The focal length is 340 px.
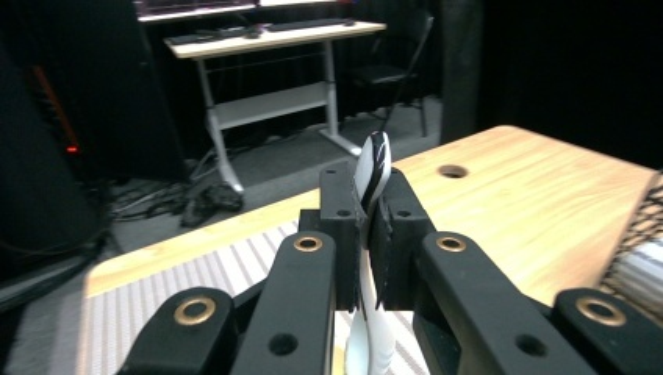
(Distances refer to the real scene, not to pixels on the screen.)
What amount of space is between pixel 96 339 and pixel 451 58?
5.244ft

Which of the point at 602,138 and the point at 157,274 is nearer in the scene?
the point at 157,274

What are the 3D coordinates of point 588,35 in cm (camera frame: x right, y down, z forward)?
(89.0, -52.9, 116.5)

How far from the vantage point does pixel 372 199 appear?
0.094 m

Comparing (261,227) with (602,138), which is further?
(602,138)

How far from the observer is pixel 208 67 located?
6.586ft

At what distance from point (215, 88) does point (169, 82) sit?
25.3cm

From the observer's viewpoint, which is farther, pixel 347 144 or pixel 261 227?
pixel 347 144

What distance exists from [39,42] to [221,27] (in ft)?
2.787

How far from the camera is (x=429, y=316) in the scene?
76 mm

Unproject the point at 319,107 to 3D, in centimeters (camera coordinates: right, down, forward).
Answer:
(-9.0, -61.5, 258.4)

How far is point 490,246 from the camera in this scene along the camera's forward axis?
415mm

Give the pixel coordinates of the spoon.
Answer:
(374,166)

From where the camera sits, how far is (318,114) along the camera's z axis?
8.530 feet

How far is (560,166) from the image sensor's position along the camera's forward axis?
0.571m

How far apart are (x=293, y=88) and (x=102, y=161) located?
1.181 m

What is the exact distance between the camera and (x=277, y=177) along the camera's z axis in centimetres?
199.6

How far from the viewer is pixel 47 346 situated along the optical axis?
3.599 ft
